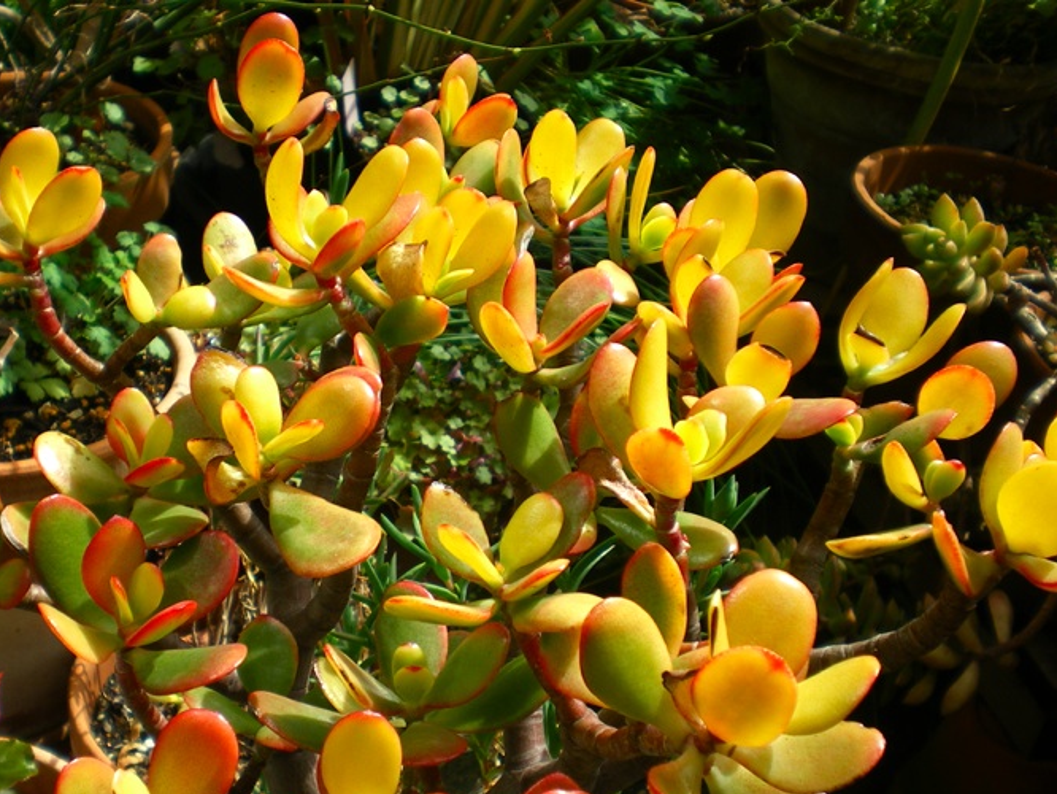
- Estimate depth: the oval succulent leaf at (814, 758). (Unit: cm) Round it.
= 49
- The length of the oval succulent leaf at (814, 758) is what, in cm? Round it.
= 4
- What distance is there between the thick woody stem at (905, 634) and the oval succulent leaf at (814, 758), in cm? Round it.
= 6
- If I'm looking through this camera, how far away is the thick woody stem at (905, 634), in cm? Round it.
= 53
